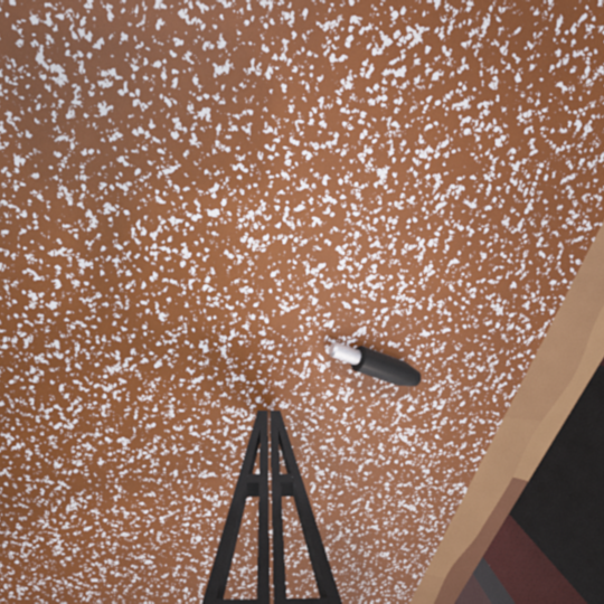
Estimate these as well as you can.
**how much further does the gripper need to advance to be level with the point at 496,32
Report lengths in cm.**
2.3 cm

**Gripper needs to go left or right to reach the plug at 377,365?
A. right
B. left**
A.

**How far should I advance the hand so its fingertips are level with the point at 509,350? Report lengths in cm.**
1.2 cm

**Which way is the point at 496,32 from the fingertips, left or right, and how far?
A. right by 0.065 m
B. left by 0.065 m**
A.

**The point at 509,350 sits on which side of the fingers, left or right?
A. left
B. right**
B.

